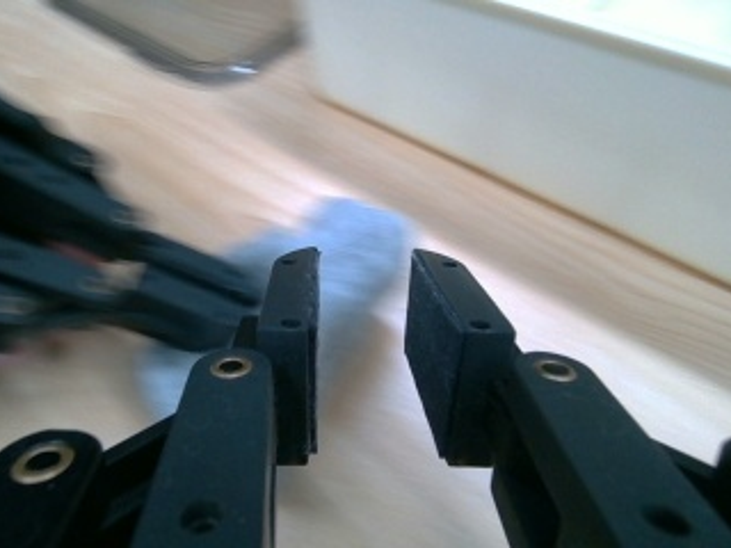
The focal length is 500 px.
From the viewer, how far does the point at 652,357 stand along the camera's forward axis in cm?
17.4

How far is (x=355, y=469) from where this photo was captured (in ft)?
0.489

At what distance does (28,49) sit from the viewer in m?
0.287

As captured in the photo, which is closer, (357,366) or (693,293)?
(357,366)

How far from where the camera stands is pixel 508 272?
7.61 inches

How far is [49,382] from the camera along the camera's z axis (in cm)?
16.2

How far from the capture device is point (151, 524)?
1.76 inches

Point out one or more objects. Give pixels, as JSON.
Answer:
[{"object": "sock", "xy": [355, 245]}]

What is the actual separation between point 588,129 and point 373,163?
90 mm

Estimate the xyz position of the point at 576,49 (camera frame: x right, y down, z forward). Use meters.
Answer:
(0.065, -0.070, 0.159)

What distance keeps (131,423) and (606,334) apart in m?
0.163

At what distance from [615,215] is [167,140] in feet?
0.658

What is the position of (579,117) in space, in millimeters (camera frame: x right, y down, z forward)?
(72, -53, 175)

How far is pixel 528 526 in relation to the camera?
0.205 ft

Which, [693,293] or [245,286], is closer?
[245,286]

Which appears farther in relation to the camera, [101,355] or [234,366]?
[101,355]

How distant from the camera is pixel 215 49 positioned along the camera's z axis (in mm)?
284

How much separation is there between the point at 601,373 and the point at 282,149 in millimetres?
162
